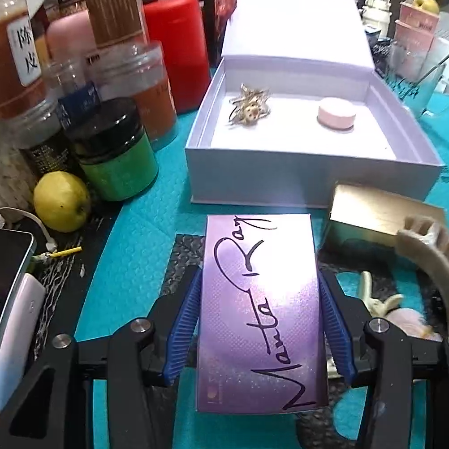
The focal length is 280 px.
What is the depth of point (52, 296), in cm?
17.1
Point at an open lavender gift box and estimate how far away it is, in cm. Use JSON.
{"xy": [303, 176], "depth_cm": 21.3}
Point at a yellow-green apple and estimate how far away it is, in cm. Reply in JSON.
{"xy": [61, 200], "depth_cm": 18.7}
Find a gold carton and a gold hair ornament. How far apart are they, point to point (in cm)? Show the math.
Gold carton: pixel (374, 216), depth ~ 18.5 cm
Gold hair ornament: pixel (251, 109), depth ~ 30.6 cm
Gap across the image ~ 14.8 cm
Depth gap = 30.6 - 18.5 = 12.1 cm
Distance = sqrt(gap across the image**2 + depth gap**2) = sqrt(14.8**2 + 12.1**2) = 19.1 cm
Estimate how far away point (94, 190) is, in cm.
22.6
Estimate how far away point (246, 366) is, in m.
0.09
